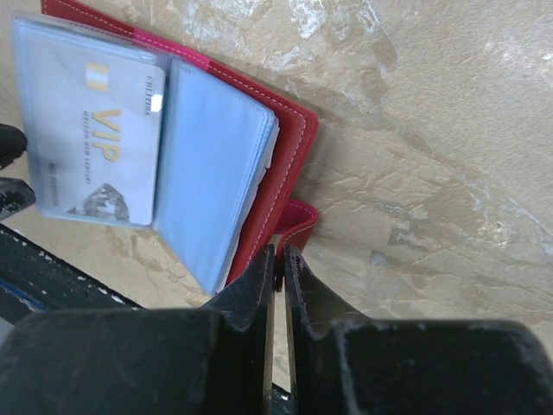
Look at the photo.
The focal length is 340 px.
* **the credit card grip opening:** 58mm
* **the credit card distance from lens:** 143mm
